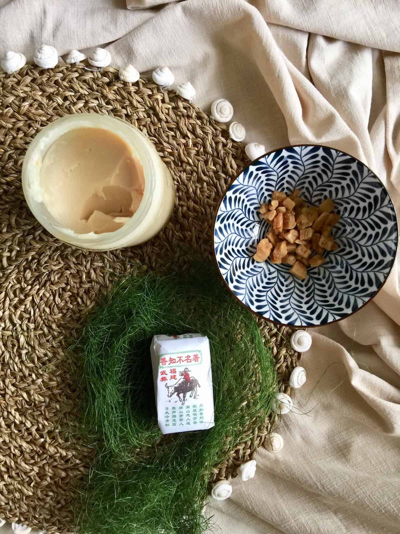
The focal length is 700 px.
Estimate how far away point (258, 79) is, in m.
0.52
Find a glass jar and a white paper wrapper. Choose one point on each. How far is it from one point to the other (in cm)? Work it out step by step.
Glass jar: at (152, 191), depth ≈ 42.6 cm
White paper wrapper: at (183, 383), depth ≈ 46.8 cm
Offset across the image ≈ 12.6 cm
Depth offset = 46.8 - 42.6 = 4.2 cm
Distance = √(offset across the image² + depth offset²) = √(12.6² + 4.2²) = 13.3 cm
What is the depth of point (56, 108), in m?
0.49
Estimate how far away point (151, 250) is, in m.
0.51
